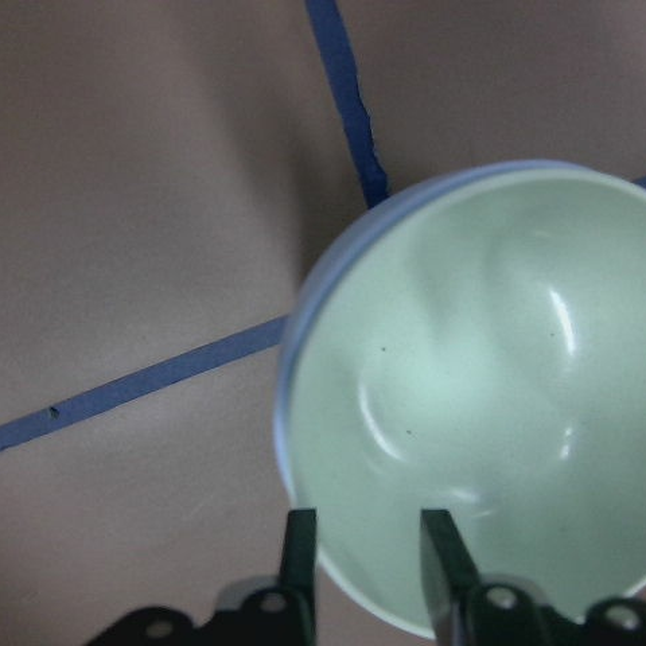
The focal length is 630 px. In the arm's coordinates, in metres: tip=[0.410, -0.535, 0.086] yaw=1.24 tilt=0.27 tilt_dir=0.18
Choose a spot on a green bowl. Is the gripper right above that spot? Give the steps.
Green bowl: at (516, 353)
Where the gripper would land: (334, 435)
Offset right in the picture ~ 0.070 m
Offset up in the picture ~ 0.019 m
Picture right, in the arm's axes = (cos(yaw), sin(yaw)) = (cos(1.24), sin(1.24)) = (0.325, 0.946)
Picture up, in the arm's axes = (-sin(yaw), cos(yaw)) = (-0.946, 0.325)
Move = offset right * picture right + offset up * picture up = 0.070 * (0.325, 0.946) + 0.019 * (-0.946, 0.325) = (0.005, 0.072) m
Goal = tip + move = (0.410, -0.535) + (0.005, 0.072) = (0.415, -0.463) m
Distance to move = sqrt(0.005**2 + 0.072**2) = 0.072 m
Lined up (within 0.02 m)? 0.072 >= 0.02, so no
